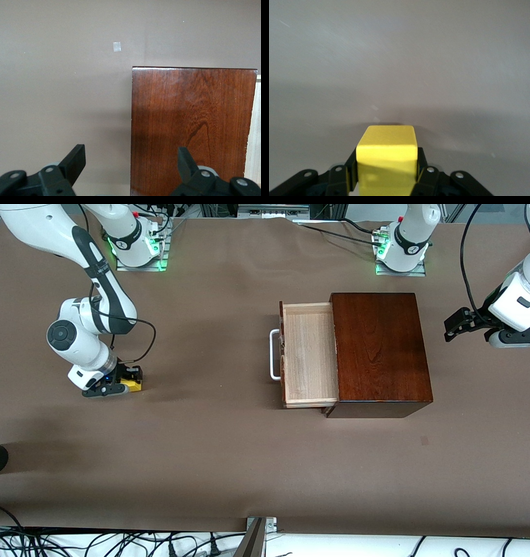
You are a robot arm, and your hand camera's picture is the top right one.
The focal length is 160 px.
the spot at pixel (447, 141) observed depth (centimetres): 18.8
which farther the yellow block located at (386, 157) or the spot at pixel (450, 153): spot at pixel (450, 153)
